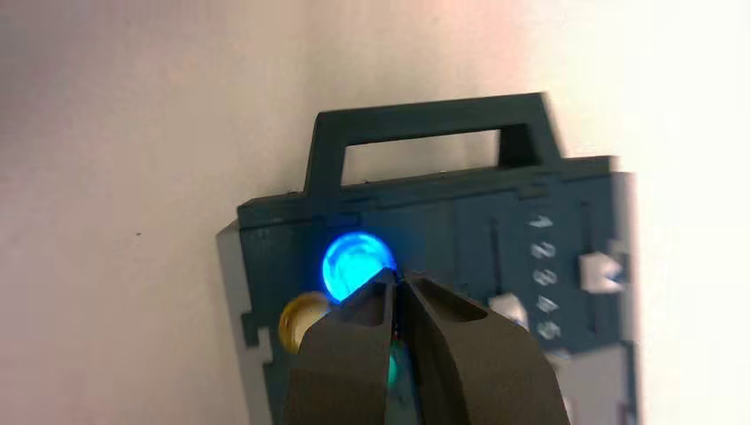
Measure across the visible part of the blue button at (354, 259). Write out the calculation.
True size ~ 3.3 cm
Opposite edges: (322, 279), (384, 242)
Size in the image = sqrt((384 - 322)**2 + (279 - 242)**2) = 72 px
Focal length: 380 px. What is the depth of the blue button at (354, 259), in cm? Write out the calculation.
Distance = focal length * true size / size in the image = 380 * 3.3 / 72 = 17.4 cm
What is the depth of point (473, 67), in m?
0.272
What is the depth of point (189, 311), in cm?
24.4
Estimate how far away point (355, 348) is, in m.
0.077
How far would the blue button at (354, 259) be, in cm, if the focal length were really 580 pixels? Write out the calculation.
Distance = focal length * true size / size in the image = 580 * 3.3 / 72 = 26.6 cm
